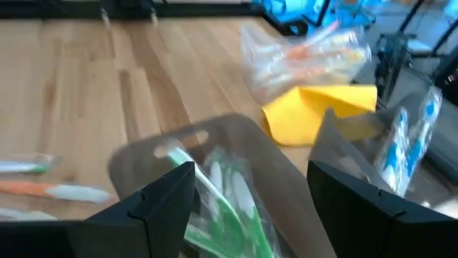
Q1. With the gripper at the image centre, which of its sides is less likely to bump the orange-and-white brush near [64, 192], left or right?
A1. right

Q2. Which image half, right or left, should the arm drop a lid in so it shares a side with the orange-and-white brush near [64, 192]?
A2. left

